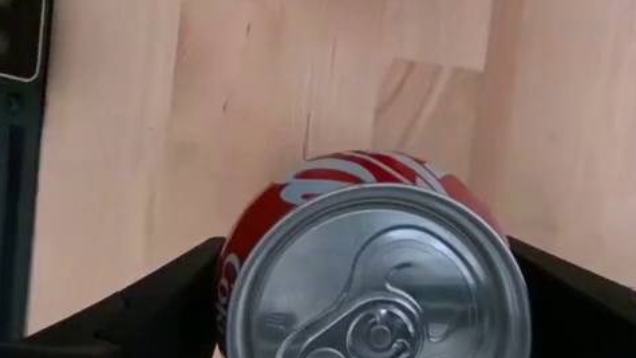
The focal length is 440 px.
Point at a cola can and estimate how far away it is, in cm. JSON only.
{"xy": [374, 310], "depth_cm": 7.5}
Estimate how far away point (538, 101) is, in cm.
19.8
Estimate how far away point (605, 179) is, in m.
0.201
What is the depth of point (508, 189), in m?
0.201
